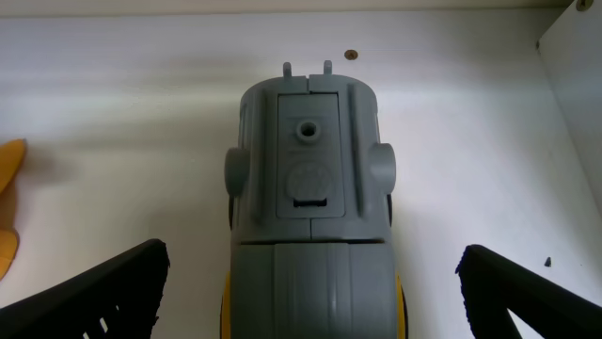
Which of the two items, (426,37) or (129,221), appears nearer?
(129,221)

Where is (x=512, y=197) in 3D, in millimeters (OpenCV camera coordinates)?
(98, 12, 136)

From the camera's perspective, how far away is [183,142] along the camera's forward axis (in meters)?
0.15

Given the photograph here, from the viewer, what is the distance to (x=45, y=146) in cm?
15.4

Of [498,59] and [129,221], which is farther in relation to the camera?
[498,59]

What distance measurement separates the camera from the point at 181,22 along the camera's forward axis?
0.604ft

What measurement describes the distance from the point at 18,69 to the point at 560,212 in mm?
290

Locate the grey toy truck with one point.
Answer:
(310, 179)

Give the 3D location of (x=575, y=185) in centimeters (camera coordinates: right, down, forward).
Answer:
(12.7, 0.7, 13.7)

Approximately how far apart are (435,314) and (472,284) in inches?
1.85

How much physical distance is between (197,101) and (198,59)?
28mm

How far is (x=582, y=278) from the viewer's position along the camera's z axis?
0.12 meters

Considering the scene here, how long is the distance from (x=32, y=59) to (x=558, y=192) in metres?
0.28

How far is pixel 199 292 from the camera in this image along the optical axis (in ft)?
0.41

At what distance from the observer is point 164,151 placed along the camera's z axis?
151mm

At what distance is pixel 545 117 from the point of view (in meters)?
0.15

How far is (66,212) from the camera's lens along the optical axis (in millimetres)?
140

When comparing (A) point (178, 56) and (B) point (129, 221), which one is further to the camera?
(A) point (178, 56)
